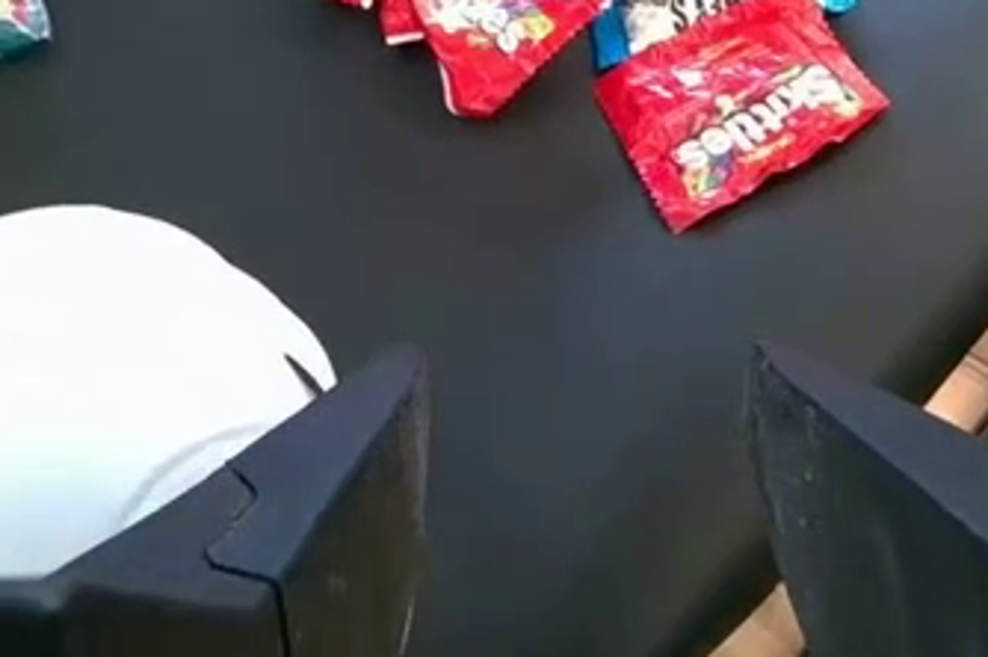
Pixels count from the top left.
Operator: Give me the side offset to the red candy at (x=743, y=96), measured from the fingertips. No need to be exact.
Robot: Around 3 inches right.
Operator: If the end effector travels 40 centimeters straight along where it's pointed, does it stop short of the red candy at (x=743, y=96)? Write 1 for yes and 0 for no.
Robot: 0
